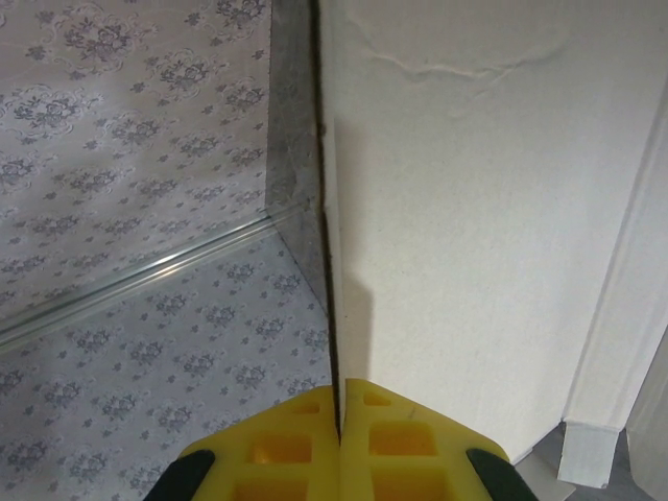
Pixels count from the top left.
Work out how far pixel [197, 19] is from the camera's viewpoint. I need it in inches. Leave out the unit.
14.6
Am I right that pixel [283, 134] is closer to the camera than pixel [287, 362], or not? Yes or no?
Yes
From where the camera stands, is pixel [278, 348] or pixel [336, 410] closer?
pixel [336, 410]
